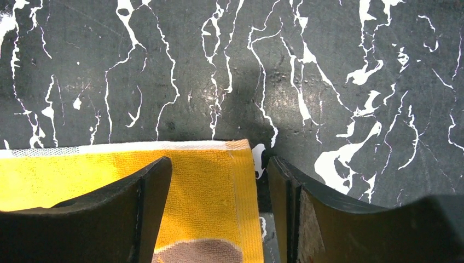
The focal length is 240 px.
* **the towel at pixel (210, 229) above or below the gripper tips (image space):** Below.
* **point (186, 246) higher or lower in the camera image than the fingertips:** Lower.
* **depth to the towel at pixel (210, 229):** 0.16 m.
